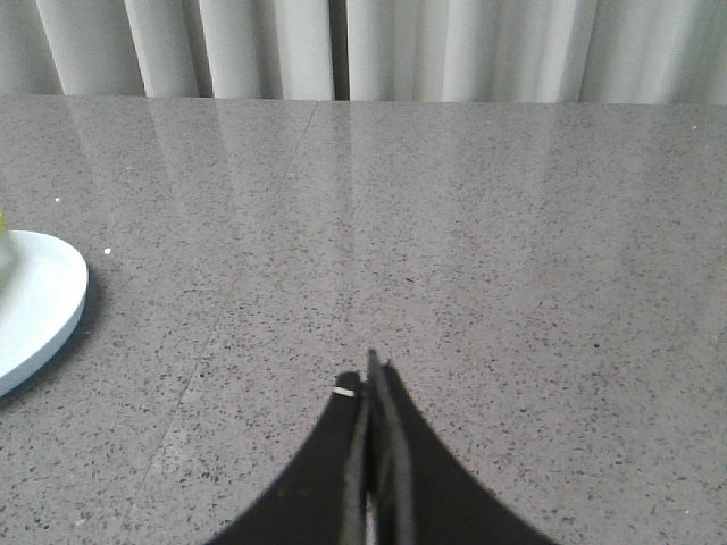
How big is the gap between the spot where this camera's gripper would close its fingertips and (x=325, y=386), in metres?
0.205

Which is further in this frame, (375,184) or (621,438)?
(375,184)

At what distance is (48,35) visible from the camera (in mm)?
684

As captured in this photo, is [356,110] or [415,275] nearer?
[415,275]

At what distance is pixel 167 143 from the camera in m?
0.591

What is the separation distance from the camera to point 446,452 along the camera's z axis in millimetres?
81

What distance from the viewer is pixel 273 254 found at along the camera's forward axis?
0.422 meters

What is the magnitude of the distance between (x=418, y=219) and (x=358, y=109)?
0.255 metres

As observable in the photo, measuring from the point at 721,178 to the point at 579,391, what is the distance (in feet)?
1.031

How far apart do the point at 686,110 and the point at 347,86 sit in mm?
393

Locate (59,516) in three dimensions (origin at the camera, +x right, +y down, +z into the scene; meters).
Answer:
(-0.137, 0.117, 0.257)

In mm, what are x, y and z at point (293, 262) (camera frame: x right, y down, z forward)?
(-49, 3, 413)

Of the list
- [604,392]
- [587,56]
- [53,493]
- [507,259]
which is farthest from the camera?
[587,56]

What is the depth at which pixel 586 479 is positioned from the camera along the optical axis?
0.266 m

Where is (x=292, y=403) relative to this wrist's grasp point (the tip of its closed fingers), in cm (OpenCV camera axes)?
(-4.0, 4.7, 19.0)

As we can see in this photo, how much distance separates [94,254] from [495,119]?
1.424ft

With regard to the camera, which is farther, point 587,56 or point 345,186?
point 587,56

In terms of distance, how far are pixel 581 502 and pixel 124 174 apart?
1.540ft

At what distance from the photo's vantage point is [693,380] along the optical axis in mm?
314

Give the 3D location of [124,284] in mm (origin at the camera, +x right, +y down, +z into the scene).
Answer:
(-166, 18, 397)

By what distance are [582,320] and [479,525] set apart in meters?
0.319

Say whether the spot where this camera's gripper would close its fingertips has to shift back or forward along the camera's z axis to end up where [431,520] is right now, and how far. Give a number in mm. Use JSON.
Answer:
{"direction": "back", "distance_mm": 52}

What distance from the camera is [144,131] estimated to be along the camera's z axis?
2.034 ft

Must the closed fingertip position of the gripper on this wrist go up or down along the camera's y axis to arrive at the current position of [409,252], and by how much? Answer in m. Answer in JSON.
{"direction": "up", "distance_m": 0.037}

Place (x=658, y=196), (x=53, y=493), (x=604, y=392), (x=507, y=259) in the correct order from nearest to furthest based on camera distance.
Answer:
(x=53, y=493)
(x=604, y=392)
(x=507, y=259)
(x=658, y=196)

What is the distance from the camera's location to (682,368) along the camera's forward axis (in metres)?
0.322

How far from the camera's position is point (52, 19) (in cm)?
67.4
